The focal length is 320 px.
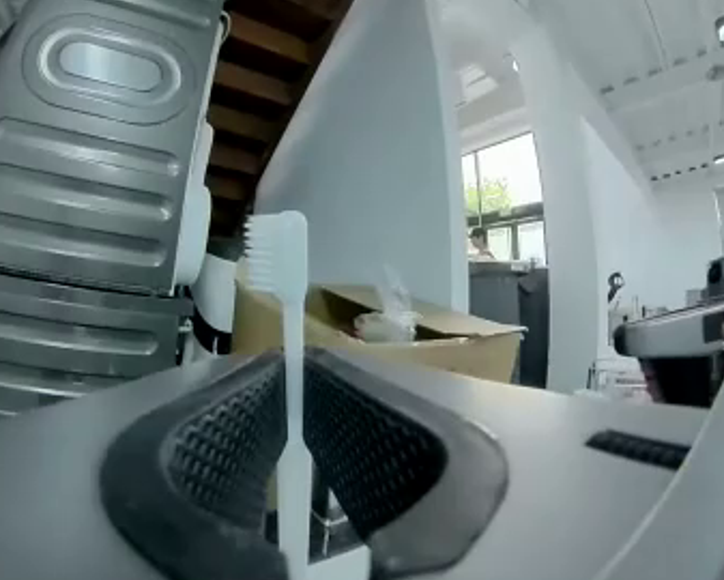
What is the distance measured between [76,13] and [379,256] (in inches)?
50.15

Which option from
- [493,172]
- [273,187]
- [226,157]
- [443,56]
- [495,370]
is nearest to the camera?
[495,370]

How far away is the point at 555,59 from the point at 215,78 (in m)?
1.918

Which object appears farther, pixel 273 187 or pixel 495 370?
pixel 273 187

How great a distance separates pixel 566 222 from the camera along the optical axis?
1558mm

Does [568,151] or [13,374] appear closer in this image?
[13,374]

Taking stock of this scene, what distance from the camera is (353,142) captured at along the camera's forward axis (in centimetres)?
149.5

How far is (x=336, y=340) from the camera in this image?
0.556m

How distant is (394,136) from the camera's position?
4.168 feet

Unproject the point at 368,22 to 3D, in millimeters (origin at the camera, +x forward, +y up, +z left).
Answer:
(1372, 1404, -107)

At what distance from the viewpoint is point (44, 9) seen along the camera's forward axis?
297 mm

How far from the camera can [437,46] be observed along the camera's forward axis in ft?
3.562

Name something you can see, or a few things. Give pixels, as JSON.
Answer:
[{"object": "white toothbrush", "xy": [276, 263]}]

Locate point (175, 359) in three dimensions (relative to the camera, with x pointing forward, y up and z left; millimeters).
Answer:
(592, -157, 360)

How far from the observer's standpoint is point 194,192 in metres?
0.624

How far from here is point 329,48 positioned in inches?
61.89

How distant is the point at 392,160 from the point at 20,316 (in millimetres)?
1306

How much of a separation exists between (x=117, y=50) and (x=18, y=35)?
0.232m
